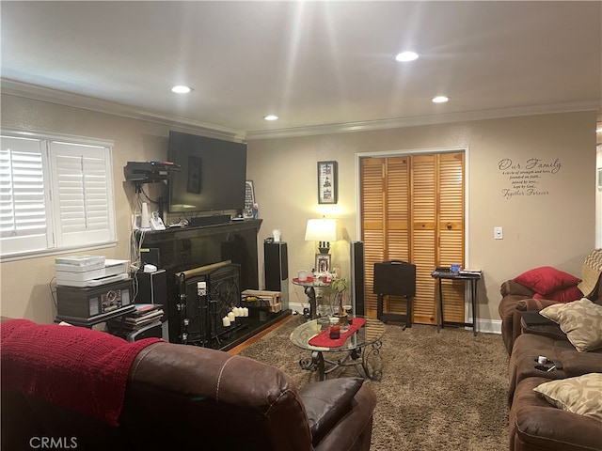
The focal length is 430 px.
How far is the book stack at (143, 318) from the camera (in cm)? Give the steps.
Endpoints: (122, 321), (163, 308)
Actual size ≈ 33.5 cm
Size in the image = √((163 - 122)² + (321 - 308)²) = 43 px
Distance = focal length · actual size / size in the image = 430 · 33.5 / 43 = 335.0 cm
